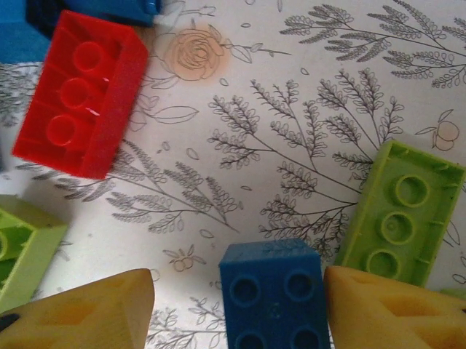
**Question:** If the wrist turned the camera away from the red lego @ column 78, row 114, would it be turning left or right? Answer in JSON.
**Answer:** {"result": "right"}

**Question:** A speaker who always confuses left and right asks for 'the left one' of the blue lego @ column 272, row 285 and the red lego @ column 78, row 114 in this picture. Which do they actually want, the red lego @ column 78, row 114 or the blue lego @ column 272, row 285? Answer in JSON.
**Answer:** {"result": "the blue lego"}

